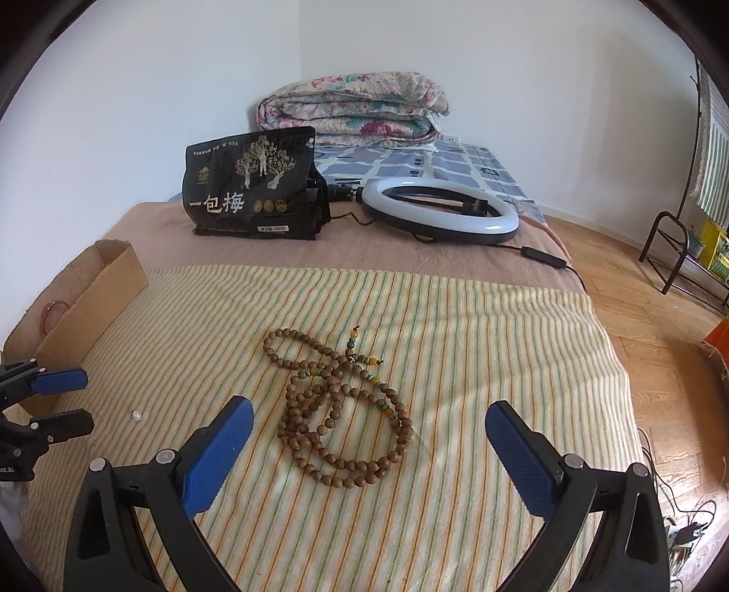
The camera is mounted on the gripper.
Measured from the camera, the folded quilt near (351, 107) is 83.5 centimeters away.
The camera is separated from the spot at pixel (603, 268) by 95.0 centimeters.
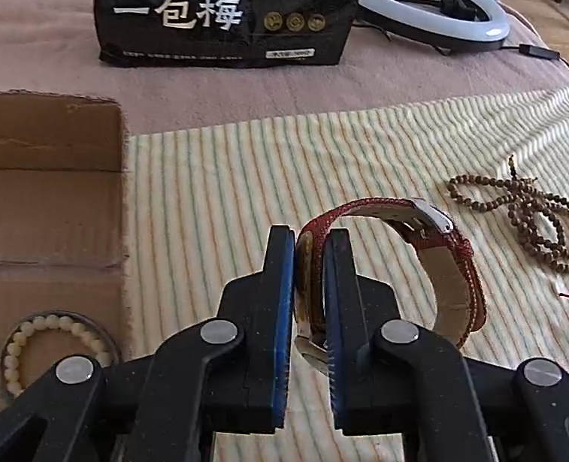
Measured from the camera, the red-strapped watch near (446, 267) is 13.9 centimeters away.
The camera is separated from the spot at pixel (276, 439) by 22.2 centimeters.
